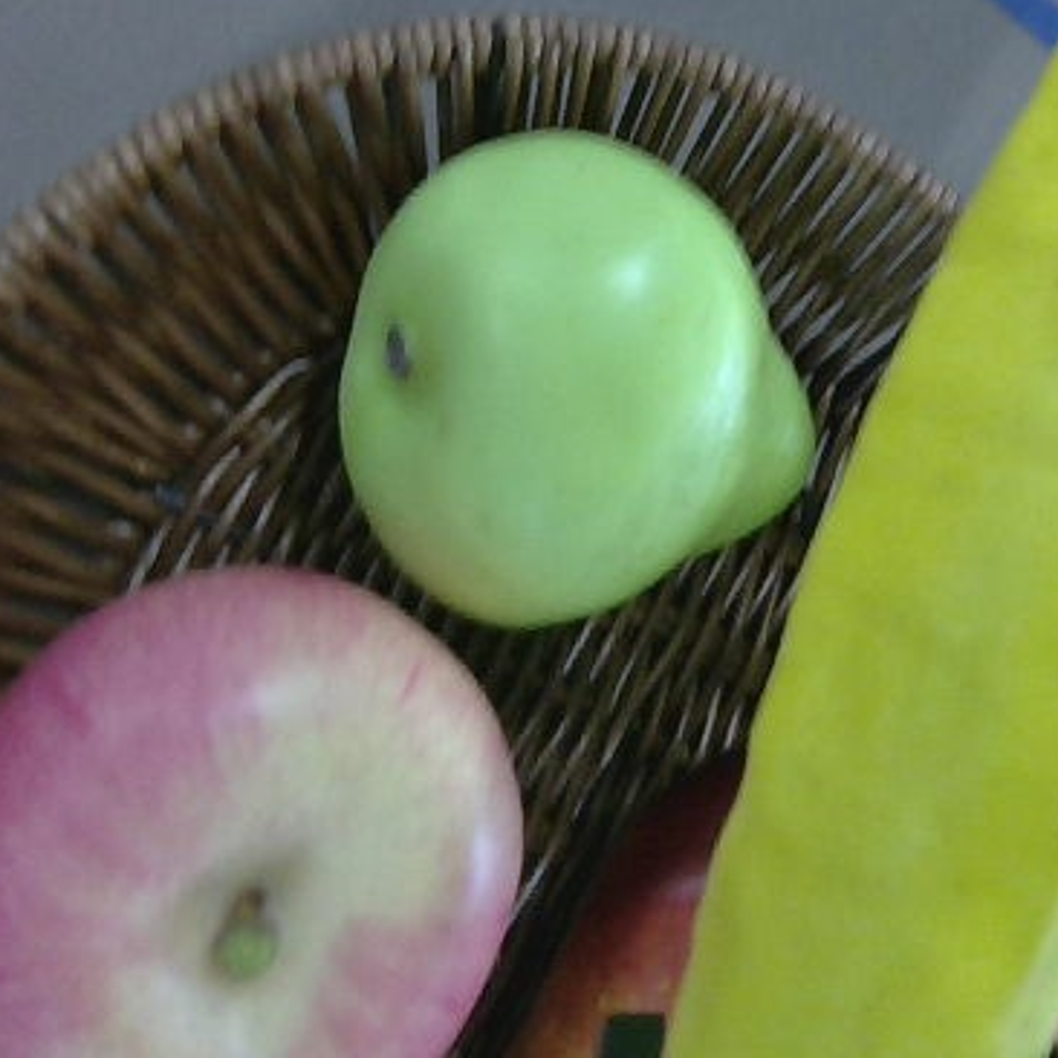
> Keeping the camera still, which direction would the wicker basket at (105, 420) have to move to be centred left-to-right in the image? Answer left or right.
Right
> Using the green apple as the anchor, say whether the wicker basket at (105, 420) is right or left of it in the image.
Left
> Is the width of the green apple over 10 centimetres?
No
